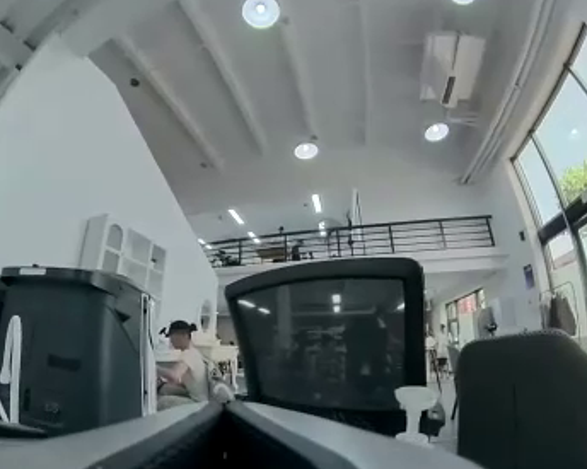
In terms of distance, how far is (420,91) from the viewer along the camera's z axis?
499.7cm

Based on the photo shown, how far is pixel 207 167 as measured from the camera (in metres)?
6.75

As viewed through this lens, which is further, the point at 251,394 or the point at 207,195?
the point at 207,195

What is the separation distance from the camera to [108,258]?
187.1 cm

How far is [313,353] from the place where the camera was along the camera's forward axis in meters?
0.56

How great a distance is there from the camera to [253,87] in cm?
517.0

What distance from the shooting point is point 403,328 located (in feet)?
1.55

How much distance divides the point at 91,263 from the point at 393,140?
6.44 m

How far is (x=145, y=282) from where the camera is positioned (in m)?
2.35

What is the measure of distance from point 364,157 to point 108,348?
678.7cm

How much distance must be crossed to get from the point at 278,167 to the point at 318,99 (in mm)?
2049

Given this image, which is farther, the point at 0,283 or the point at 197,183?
the point at 197,183

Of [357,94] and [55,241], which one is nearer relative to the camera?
[55,241]

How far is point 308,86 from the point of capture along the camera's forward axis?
5099 mm

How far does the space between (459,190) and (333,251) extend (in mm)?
3613

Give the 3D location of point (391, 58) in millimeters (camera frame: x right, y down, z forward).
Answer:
(1941, -3260, 4524)

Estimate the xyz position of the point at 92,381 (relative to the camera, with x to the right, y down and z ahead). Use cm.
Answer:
(-62.3, 46.4, 57.0)

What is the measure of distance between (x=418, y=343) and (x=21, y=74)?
1790mm

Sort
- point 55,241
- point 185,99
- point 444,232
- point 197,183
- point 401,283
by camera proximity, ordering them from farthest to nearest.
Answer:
point 197,183 > point 444,232 > point 185,99 > point 55,241 > point 401,283

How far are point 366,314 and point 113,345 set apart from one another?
81.0 centimetres

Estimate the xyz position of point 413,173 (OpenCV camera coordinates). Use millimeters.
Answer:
(3091, -1590, 6660)

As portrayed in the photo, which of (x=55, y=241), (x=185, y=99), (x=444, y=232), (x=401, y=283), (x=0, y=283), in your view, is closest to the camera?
(x=401, y=283)

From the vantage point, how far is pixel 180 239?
11.271 feet
